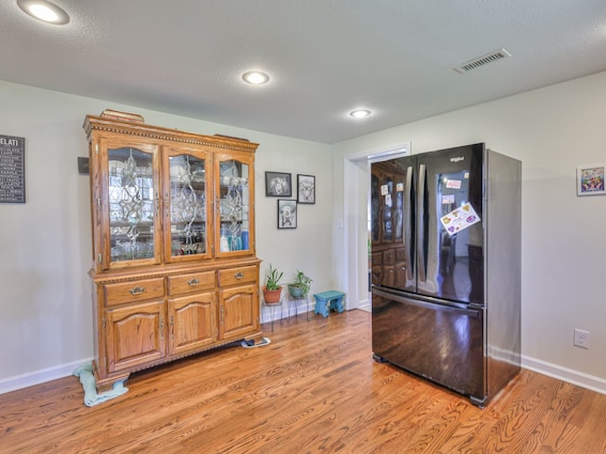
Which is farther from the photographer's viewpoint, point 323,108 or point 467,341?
point 323,108

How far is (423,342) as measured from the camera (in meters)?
2.42

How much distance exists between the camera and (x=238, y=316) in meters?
3.00

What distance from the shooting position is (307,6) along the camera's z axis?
1503 millimetres

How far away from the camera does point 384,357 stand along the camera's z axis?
2733 millimetres

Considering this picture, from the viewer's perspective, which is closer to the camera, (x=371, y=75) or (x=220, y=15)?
(x=220, y=15)

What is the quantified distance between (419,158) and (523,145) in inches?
39.3

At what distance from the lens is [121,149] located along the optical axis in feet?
7.85

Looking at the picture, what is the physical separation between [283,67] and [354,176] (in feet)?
7.73

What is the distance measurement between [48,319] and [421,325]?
9.73ft

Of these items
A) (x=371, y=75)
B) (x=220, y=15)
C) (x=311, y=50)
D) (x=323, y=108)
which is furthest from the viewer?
(x=323, y=108)

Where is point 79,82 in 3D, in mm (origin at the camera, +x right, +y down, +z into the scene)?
(-1681, -1085, 2277)

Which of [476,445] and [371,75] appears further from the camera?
[371,75]

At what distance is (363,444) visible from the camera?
1777mm

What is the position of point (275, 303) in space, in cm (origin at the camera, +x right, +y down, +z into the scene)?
(-33, 91, 365)

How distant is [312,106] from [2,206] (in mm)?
2597

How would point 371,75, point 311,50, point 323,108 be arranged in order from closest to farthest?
point 311,50, point 371,75, point 323,108

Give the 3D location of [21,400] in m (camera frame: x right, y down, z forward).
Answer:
(-2.01, 1.24, 2.16)

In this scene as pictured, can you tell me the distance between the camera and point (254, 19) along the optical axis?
62.8 inches

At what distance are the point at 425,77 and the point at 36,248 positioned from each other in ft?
10.7

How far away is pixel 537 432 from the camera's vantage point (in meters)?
1.89

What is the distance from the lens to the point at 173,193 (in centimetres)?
269

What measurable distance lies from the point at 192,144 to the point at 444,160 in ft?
6.80
